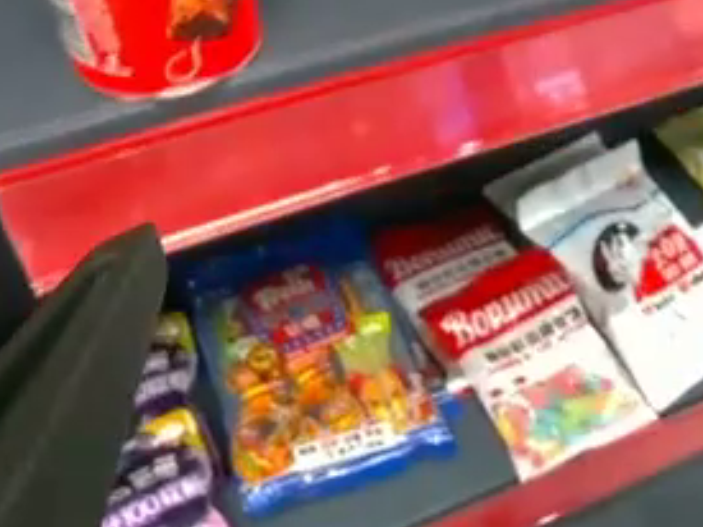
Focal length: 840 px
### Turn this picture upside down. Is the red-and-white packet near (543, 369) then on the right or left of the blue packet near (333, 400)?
left

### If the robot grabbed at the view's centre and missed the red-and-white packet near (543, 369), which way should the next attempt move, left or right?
right

